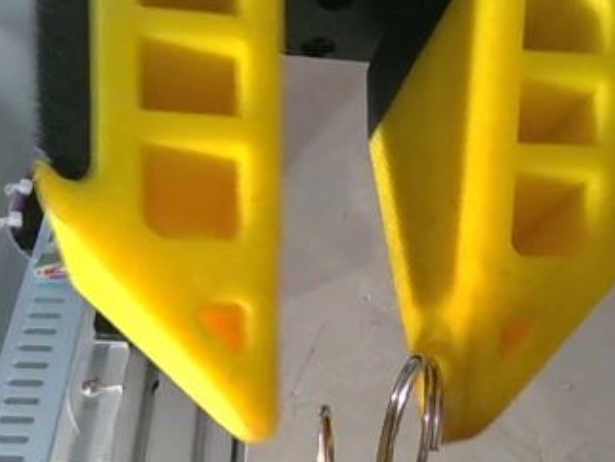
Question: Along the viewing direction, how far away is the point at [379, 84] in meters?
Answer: 0.139 m

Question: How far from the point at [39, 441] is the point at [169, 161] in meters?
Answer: 0.333 m

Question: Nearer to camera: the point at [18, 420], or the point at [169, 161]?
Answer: the point at [169, 161]

